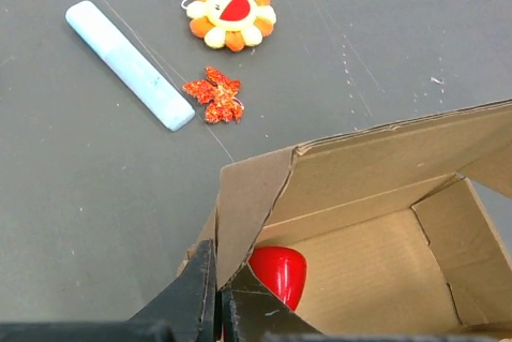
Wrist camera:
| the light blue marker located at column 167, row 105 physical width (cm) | 2.2 |
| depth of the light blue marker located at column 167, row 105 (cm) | 28.5 |
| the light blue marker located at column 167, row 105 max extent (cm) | 11.8 |
